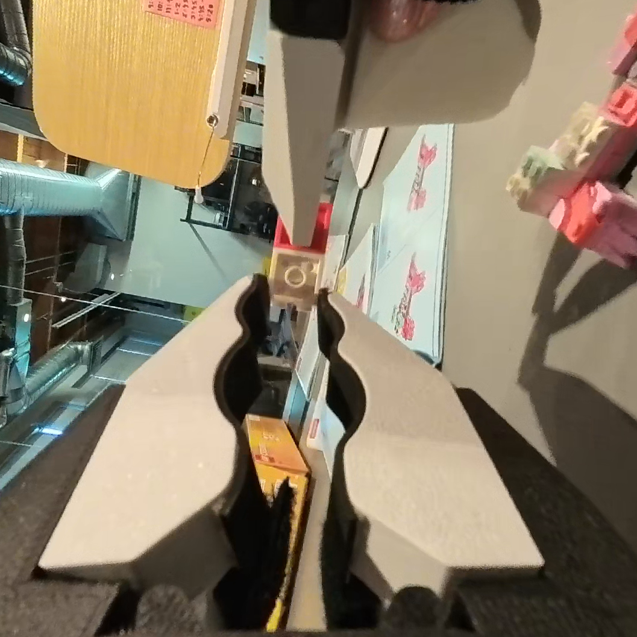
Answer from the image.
<question>Distance of point (378, 183) from the lens?
Options: 967 mm | 332 mm | 677 mm | 474 mm</question>
<answer>474 mm</answer>
<question>Distance of point (129, 414) from the lens?
Options: 32 mm | 52 mm | 86 mm</question>
<answer>86 mm</answer>
<question>Distance of point (490, 154) from the lens?
Options: 537 mm | 253 mm | 1137 mm</question>
<answer>253 mm</answer>
<question>Distance of point (587, 221) from the lens?
Options: 105 mm | 72 mm | 152 mm</question>
<answer>152 mm</answer>
<question>Distance of point (120, 82) from the lens?
Options: 517 mm | 343 mm | 1173 mm | 779 mm</question>
<answer>517 mm</answer>
